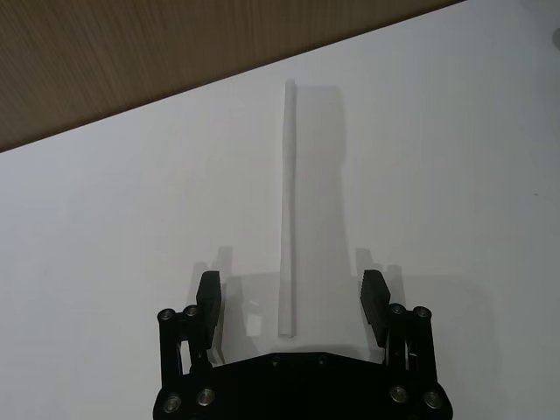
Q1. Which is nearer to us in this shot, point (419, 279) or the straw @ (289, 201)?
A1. point (419, 279)

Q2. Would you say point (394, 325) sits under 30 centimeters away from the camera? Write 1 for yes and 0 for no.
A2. 1

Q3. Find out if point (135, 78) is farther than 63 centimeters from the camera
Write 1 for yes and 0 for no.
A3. 0

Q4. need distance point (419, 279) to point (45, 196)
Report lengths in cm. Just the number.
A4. 24

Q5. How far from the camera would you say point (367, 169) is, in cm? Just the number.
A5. 23

